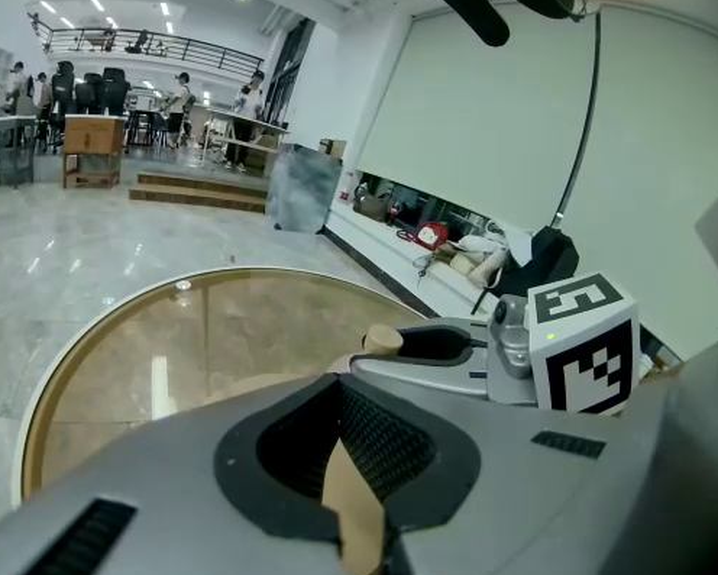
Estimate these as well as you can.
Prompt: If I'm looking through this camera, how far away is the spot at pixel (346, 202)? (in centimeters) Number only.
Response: 201.3

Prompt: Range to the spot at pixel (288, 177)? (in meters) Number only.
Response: 1.656

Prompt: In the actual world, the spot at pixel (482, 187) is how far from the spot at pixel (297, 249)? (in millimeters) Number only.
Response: 1386

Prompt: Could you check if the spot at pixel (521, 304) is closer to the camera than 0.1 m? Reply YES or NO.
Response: NO.

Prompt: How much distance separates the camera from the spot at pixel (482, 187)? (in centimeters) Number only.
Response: 124.1

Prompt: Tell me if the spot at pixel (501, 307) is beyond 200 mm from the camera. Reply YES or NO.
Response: NO.

